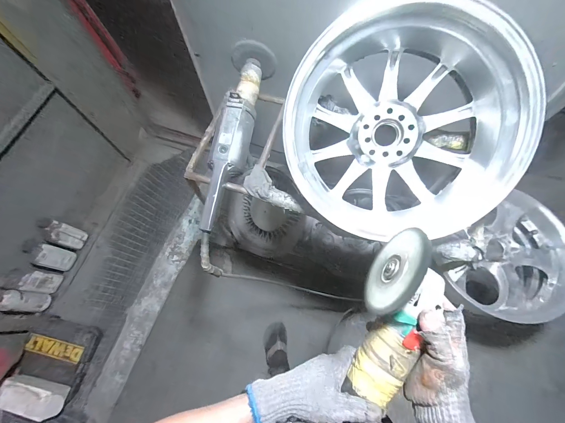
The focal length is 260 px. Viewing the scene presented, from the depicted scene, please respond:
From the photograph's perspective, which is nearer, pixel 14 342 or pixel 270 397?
pixel 270 397

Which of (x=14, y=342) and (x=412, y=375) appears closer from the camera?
(x=412, y=375)

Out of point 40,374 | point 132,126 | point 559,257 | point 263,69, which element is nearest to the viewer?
point 263,69

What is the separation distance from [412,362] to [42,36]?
1427 millimetres

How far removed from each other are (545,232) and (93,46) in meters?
1.931

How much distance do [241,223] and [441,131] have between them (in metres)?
0.806

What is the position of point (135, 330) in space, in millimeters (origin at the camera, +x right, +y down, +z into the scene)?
(-669, 541, 1166)

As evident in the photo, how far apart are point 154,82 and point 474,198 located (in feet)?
5.558

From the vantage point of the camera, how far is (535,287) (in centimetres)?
92.6

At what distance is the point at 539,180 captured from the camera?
1206mm

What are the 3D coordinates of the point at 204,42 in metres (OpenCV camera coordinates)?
(-0.268, -0.581, 0.880)

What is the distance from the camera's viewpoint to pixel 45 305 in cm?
116.0

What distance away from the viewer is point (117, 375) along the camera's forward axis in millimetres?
1096

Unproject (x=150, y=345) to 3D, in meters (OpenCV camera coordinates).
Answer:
(-0.596, 0.607, 1.159)

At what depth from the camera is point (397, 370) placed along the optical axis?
1.120 ft

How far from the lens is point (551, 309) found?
0.789m

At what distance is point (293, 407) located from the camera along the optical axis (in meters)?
0.326

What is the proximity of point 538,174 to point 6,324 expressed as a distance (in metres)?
2.405

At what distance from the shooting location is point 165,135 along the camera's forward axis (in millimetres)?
1550

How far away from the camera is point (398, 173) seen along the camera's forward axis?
26.80 inches

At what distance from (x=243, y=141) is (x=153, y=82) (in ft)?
4.047

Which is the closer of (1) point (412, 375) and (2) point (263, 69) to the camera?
(1) point (412, 375)

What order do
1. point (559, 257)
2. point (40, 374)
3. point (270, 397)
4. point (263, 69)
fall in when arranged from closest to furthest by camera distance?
point (270, 397), point (263, 69), point (559, 257), point (40, 374)
